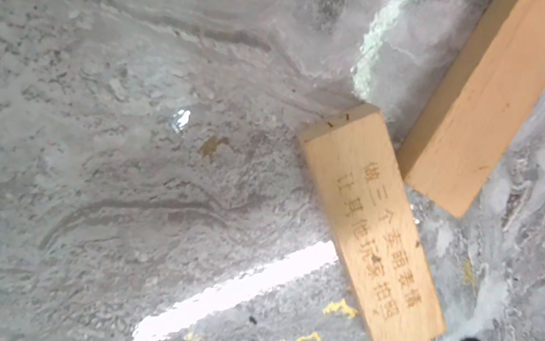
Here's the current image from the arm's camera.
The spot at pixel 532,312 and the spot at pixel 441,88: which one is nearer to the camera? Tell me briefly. The spot at pixel 441,88 is nearer the lens.
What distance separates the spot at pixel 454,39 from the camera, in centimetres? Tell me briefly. Close to 12.7 centimeters.
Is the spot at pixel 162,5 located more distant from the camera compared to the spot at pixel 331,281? no
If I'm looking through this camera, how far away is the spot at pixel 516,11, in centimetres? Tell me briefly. The spot at pixel 516,11 sits about 11.1 centimeters away.
